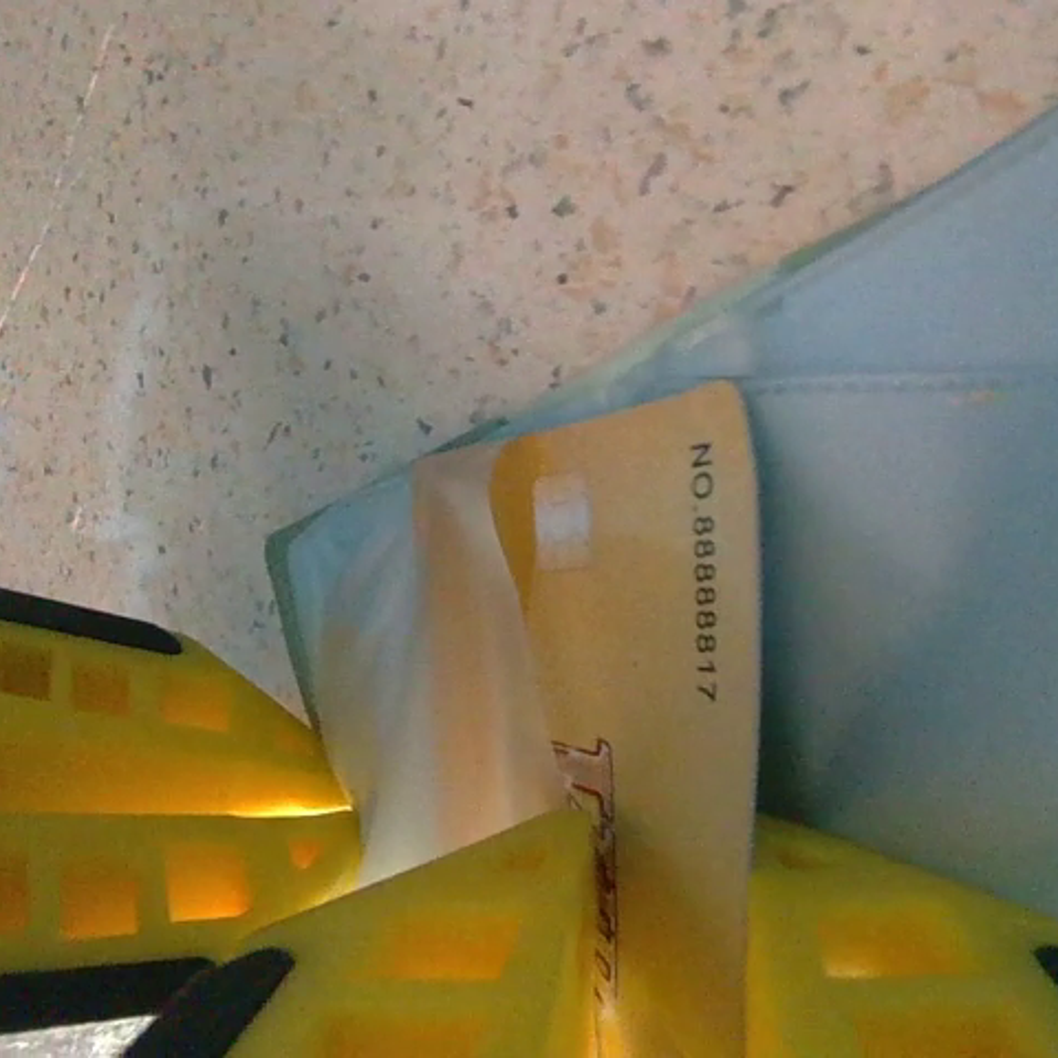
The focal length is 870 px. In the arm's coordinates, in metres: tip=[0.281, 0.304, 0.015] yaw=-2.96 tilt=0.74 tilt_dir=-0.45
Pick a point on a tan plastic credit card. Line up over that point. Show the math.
Tan plastic credit card: pixel (642, 598)
Where the gripper would land: (657, 858)
Error right in the image: about 0.002 m
Error up in the image: about 0.028 m
Image right, in the arm's axes = (cos(yaw), sin(yaw)) = (cos(-2.96), sin(-2.96)) = (-0.984, -0.181)
Image up, in the arm's axes = (-sin(yaw), cos(yaw)) = (0.181, -0.984)
Move = error right * image right + error up * image up = 0.002 * (-0.984, -0.181) + 0.028 * (0.181, -0.984) = (0.003, -0.028) m
Goal = tip + move = (0.281, 0.304) + (0.003, -0.028) = (0.284, 0.276) m
Distance to move = sqrt(0.003^2 + (-0.028)^2) = 0.028 m
Already lined up (within 0.02 m)? 0.028 >= 0.02, so no
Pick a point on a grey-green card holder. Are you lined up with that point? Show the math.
Grey-green card holder: pixel (995, 574)
Where the gripper would land: (657, 858)
Error right in the image: about 0.033 m
Error up in the image: about 0.032 m
Image right, in the arm's axes = (cos(yaw), sin(yaw)) = (cos(-2.96), sin(-2.96)) = (-0.984, -0.181)
Image up, in the arm's axes = (-sin(yaw), cos(yaw)) = (0.181, -0.984)
Move = error right * image right + error up * image up = 0.033 * (-0.984, -0.181) + 0.032 * (0.181, -0.984) = (-0.027, -0.037) m
Goal = tip + move = (0.281, 0.304) + (-0.027, -0.037) = (0.254, 0.267) m
Distance to move = sqrt((-0.027)^2 + (-0.037)^2) = 0.046 m
Lined up (within 0.02 m)? 0.046 >= 0.02, so no
